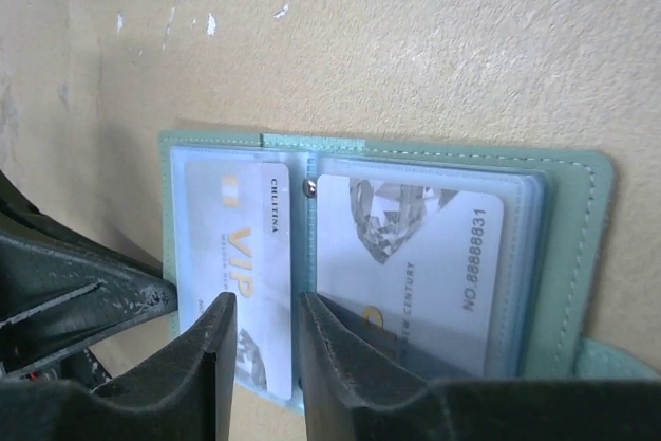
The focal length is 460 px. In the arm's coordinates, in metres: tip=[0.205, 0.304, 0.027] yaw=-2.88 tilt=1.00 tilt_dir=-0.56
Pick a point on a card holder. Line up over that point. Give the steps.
Card holder: pixel (560, 356)
Spot straight below the gripper: (287, 294)
Offset right in the picture ≈ 0.080 m
Offset up in the picture ≈ 0.001 m
Picture right, in the arm's axes = (cos(yaw), sin(yaw)) = (cos(-2.88), sin(-2.88)) = (-0.966, -0.259)
Picture up, in the arm's axes = (-sin(yaw), cos(yaw)) = (0.259, -0.966)
Move = offset right · picture right + offset up · picture up = 0.080 · (-0.966, -0.259) + 0.001 · (0.259, -0.966) = (-0.077, -0.022) m
Goal = tip + move = (0.205, 0.304) + (-0.077, -0.022) = (0.128, 0.282) m
Length of the move = √((-0.077)² + (-0.022)²) = 0.080 m
Lined up already (within 0.02 m)? 0.080 ≥ 0.02, so no
